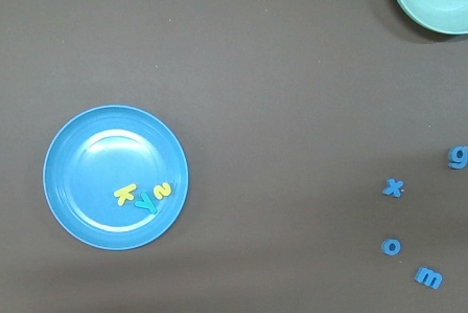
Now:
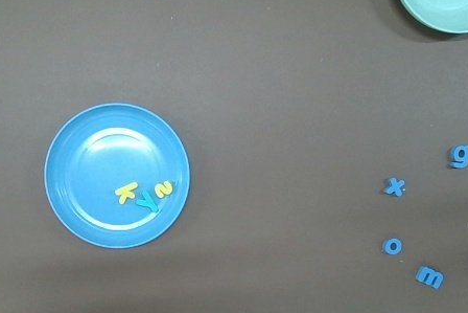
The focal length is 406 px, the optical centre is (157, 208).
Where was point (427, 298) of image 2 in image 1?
[426, 299]
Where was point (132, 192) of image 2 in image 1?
[130, 193]
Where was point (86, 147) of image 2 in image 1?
[84, 148]
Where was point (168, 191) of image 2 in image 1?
[167, 192]
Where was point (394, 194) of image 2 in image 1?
[392, 195]
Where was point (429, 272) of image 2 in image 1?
[428, 273]
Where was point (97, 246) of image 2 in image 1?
[96, 248]
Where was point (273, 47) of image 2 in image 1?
[271, 49]
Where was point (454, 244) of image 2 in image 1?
[453, 245]
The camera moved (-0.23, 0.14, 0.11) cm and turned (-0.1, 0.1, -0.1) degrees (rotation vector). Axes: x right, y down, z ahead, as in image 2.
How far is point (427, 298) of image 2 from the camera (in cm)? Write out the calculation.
In image 1: (426, 299)
Lens distortion: small
With the camera's turn undone = (426, 299) rotated by (0.1, -0.1, 0.1) degrees = (425, 299)
Shift in x = 425 − 427 = -2 px, too small to triangulate
Depth by eye ≈ 61.7 cm
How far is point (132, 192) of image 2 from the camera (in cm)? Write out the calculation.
In image 1: (130, 193)
Lens distortion: small
With the camera's turn undone = (130, 193) rotated by (0.1, -0.1, 0.1) degrees = (129, 192)
Shift in x = 129 − 132 = -3 px, too small to triangulate
Depth by eye ≈ 57.2 cm
